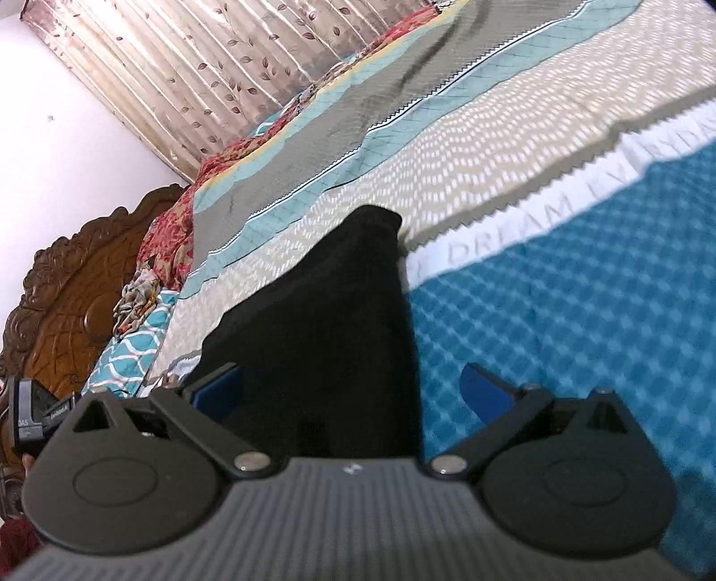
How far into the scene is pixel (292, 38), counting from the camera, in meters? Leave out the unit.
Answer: 1.050
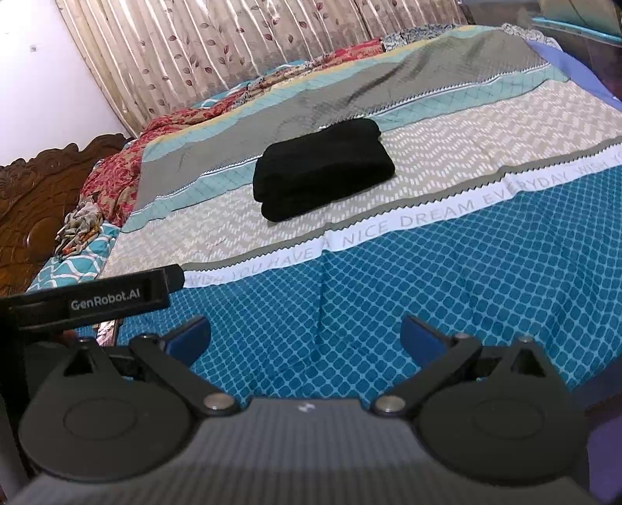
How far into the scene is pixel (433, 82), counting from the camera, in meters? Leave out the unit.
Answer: 0.529
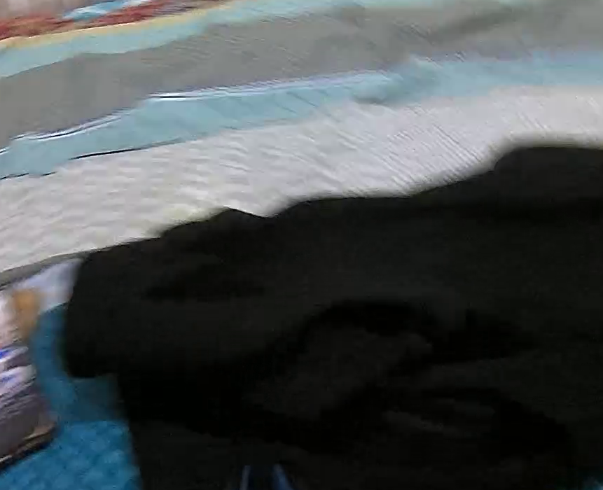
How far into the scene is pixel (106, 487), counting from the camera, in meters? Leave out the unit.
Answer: 0.200
